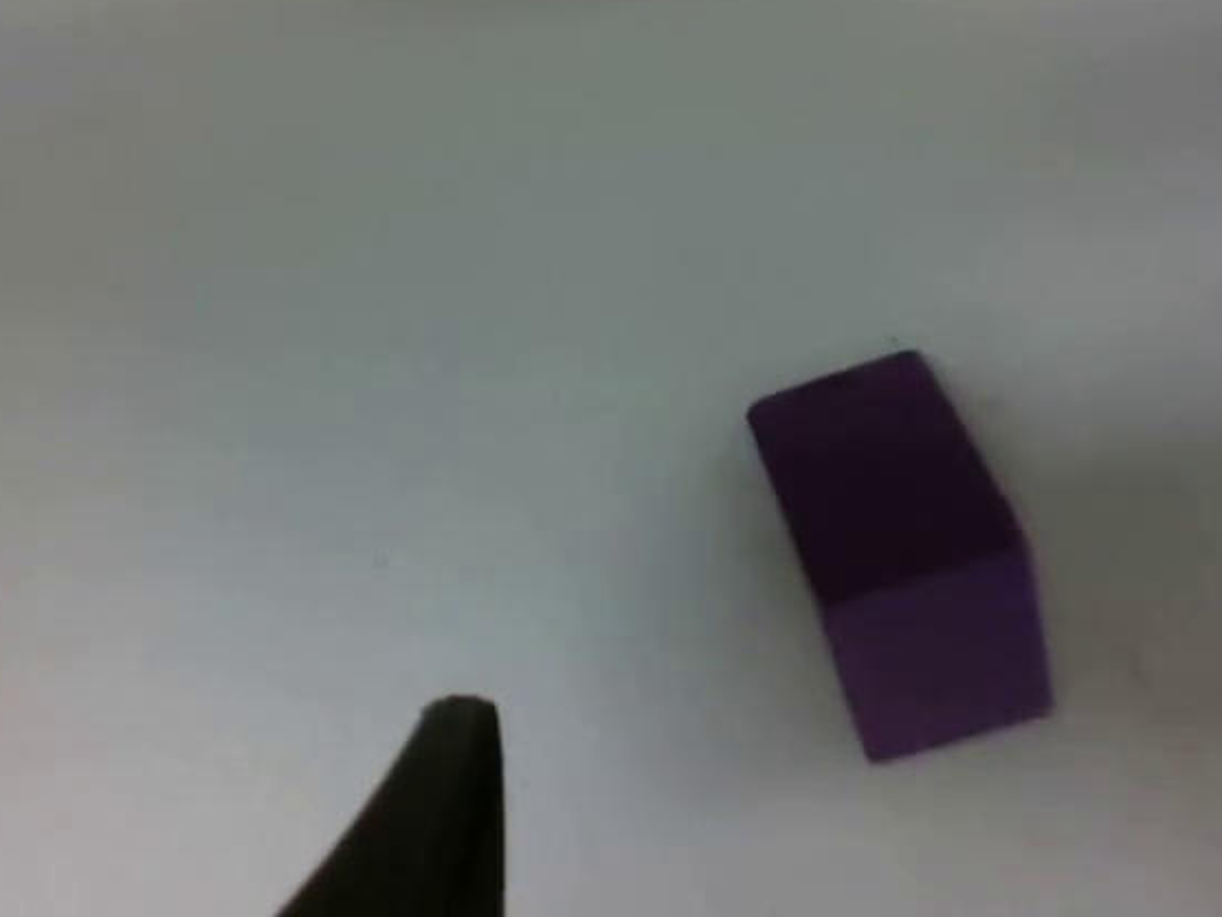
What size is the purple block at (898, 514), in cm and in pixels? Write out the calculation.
Actual size ≈ 5.8 cm
Opposite edges: (848, 371), (976, 734)
Size in pixels = sqrt((976 - 848)^2 + (734 - 371)^2) = 385 px
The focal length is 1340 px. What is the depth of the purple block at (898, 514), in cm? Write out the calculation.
Distance from the camera = focal length * actual size / size in pixels = 1340 * 5.8 / 385 = 20.2 cm
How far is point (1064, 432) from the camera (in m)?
0.21
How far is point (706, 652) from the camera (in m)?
0.21
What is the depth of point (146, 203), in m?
0.23
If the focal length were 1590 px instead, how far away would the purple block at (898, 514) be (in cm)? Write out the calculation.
Distance from the camera = focal length * actual size / size in pixels = 1590 * 5.8 / 385 = 24.0 cm
